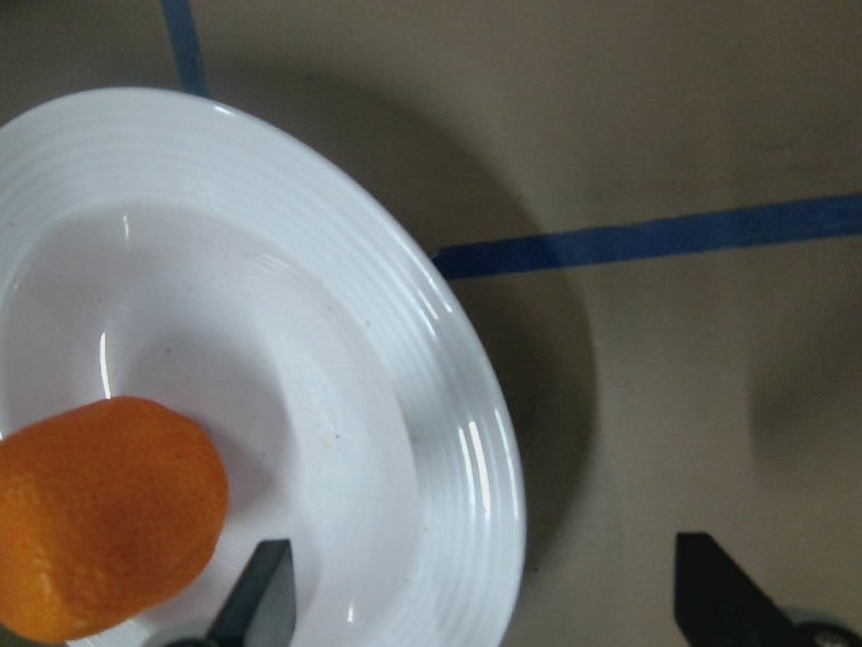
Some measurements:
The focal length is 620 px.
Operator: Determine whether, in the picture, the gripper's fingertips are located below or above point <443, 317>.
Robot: below
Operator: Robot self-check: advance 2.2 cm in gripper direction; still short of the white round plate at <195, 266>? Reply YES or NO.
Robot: YES
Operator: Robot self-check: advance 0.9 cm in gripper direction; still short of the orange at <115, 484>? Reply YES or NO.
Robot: YES
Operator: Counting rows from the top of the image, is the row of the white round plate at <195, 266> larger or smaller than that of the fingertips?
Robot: smaller
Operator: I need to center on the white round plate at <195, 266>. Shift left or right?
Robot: left
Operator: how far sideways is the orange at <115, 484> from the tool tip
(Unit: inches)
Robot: left 4.1
